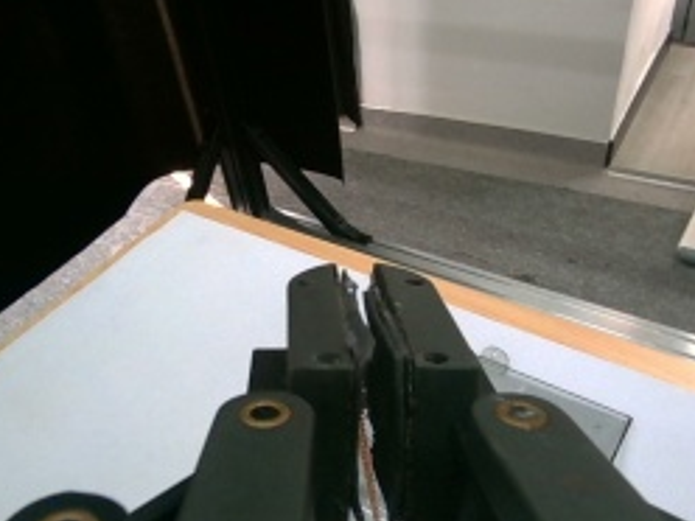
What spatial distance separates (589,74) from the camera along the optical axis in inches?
61.27

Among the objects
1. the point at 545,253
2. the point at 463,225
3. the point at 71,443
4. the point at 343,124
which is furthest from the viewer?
the point at 343,124

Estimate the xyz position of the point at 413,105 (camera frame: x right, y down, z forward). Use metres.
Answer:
(0.198, -0.477, 1.912)

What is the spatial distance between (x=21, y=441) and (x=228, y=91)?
1.225 m

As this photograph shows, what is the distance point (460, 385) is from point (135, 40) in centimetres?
152.4

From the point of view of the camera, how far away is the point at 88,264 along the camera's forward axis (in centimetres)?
156.8

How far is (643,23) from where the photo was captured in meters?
1.612

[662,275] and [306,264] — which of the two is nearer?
[306,264]

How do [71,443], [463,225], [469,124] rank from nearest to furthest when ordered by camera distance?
[71,443] → [463,225] → [469,124]

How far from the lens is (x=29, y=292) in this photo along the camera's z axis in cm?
138.8

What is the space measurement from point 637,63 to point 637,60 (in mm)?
11

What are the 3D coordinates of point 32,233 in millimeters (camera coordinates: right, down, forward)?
(-725, -61, 1351)

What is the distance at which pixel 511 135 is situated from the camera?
5.808ft

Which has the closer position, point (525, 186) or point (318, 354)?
point (318, 354)

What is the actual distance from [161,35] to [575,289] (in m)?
1.134

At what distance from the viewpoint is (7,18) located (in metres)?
1.151

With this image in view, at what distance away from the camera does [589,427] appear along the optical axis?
380 mm

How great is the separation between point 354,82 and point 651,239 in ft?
3.296

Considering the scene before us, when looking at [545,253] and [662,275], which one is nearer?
[662,275]

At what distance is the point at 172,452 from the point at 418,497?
0.364 metres

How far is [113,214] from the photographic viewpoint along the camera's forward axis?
1.532m

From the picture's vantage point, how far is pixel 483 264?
58.08 inches

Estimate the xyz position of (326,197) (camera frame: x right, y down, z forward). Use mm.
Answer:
(-64, -181, 1772)
